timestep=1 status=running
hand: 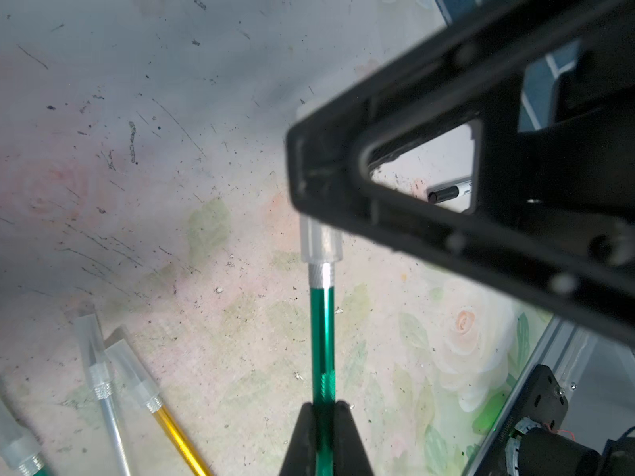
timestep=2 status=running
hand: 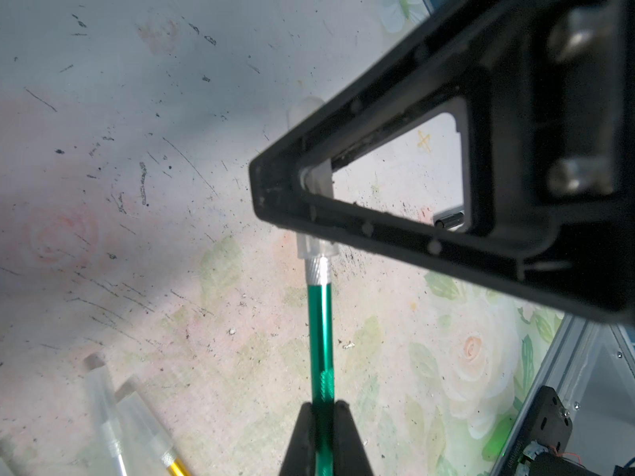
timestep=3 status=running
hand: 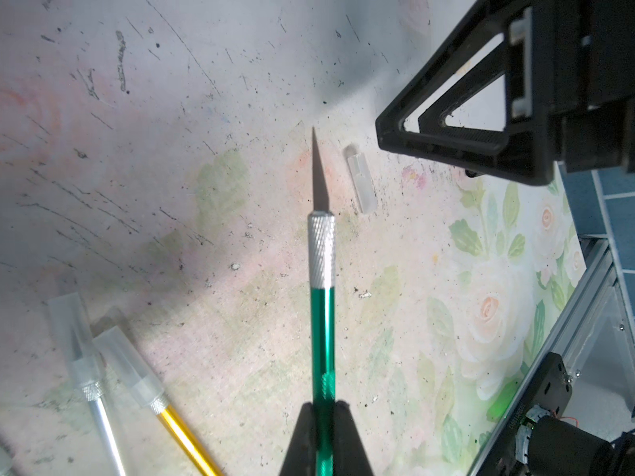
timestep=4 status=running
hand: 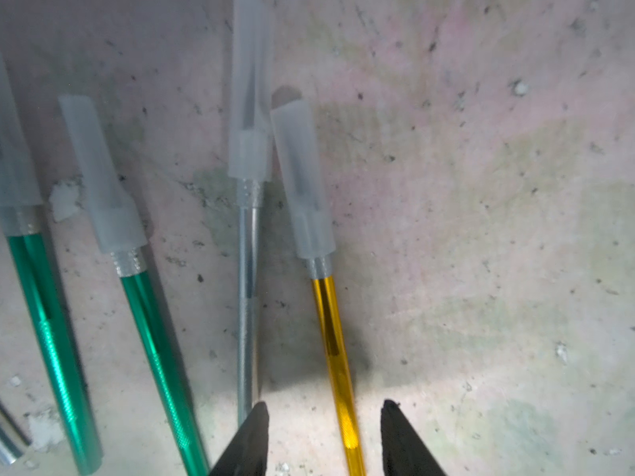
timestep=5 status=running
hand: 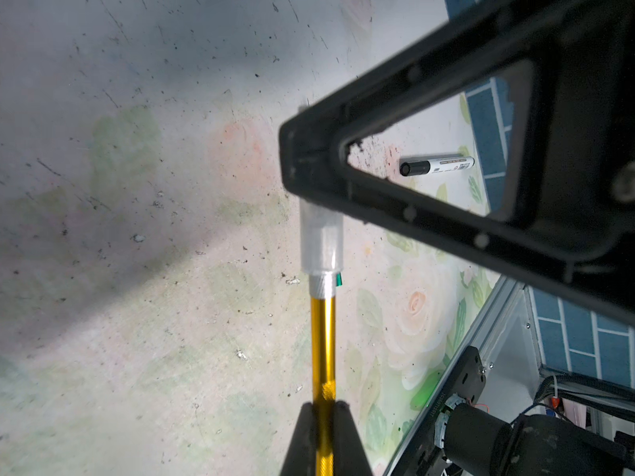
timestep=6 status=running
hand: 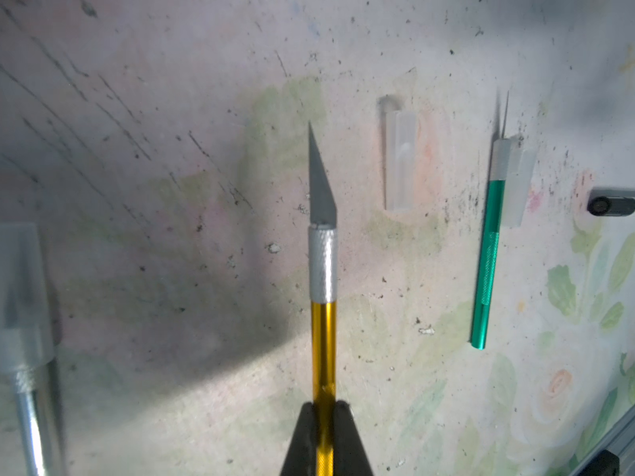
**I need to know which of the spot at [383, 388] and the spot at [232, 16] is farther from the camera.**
the spot at [383, 388]

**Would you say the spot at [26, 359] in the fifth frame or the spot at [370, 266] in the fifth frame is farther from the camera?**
the spot at [370, 266] in the fifth frame

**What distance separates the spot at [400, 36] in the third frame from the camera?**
218 millimetres

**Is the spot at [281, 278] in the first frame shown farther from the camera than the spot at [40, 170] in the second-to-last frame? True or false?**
true

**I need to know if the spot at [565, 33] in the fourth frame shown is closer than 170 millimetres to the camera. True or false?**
true

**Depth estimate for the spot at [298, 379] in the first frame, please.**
207 millimetres

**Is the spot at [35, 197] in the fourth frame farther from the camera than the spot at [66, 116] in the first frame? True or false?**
false

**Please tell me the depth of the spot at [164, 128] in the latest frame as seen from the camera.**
90 millimetres

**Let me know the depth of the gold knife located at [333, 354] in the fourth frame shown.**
91 millimetres

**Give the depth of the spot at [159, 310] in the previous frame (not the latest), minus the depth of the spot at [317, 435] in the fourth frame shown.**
43 millimetres

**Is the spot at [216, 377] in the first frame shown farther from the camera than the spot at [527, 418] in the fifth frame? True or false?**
false

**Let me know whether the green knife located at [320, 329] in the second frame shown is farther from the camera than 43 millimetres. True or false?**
true

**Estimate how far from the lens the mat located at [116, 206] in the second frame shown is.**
171 millimetres

